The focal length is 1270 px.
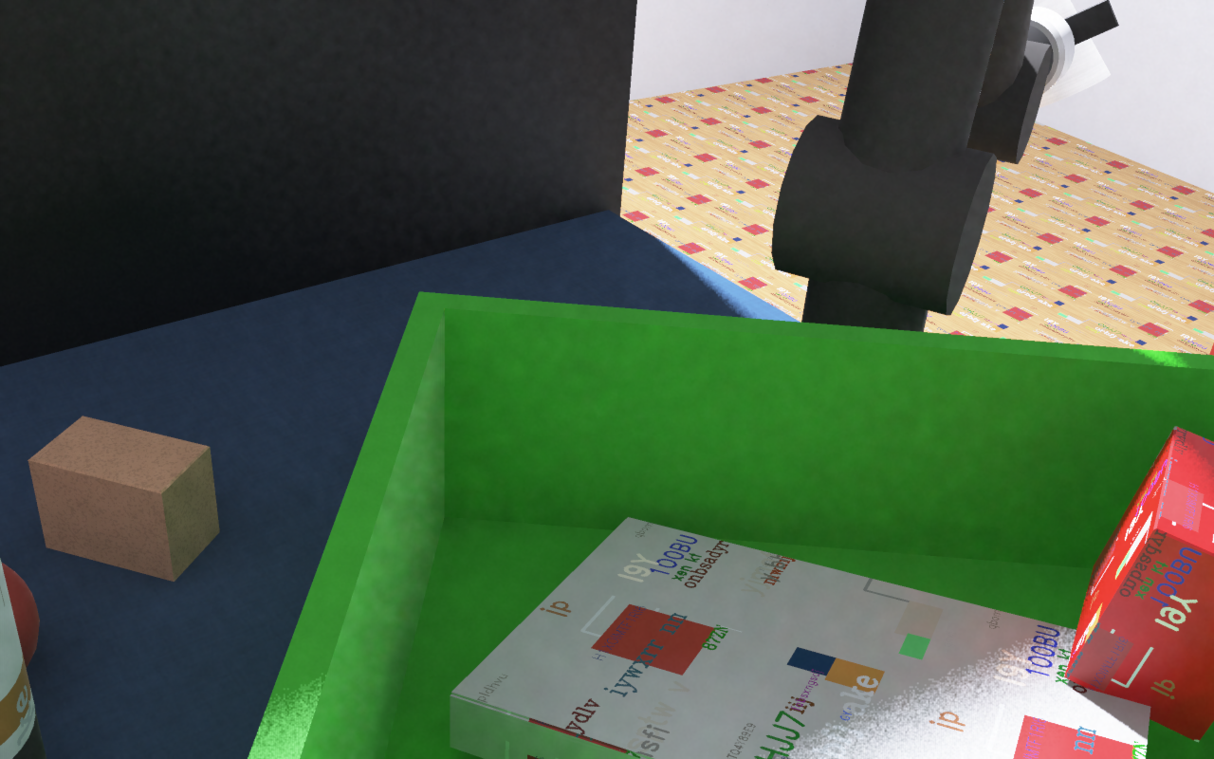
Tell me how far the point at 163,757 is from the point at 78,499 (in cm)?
13.6

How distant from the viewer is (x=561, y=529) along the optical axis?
0.625 meters

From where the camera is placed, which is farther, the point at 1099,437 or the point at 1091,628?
the point at 1099,437

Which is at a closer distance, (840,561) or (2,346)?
(840,561)

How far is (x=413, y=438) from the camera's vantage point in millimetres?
506

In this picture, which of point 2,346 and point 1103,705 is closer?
point 1103,705

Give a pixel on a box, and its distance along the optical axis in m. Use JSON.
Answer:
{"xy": [1157, 595], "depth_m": 0.453}

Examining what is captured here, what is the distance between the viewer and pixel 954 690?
0.479 meters

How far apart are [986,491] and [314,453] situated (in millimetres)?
342

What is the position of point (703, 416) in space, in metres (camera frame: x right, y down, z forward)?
(0.045, 0.017, 0.590)

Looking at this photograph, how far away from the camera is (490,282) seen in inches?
33.50

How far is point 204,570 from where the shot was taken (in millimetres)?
586

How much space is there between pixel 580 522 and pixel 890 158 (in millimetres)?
229

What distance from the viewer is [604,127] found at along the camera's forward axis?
92.5 cm

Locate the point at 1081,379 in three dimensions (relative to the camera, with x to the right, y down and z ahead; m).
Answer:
(0.214, 0.000, 0.571)

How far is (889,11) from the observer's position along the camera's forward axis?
585mm

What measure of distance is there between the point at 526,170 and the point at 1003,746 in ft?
1.849

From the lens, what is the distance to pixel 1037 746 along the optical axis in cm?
44.9
